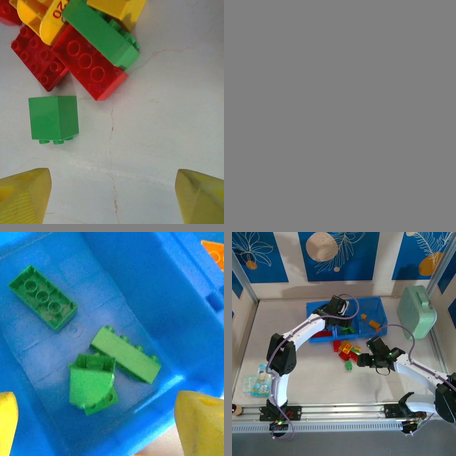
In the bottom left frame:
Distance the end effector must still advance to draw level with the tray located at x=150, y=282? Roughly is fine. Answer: 11 cm
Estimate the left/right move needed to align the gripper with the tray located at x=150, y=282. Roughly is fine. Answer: 4 cm to the right
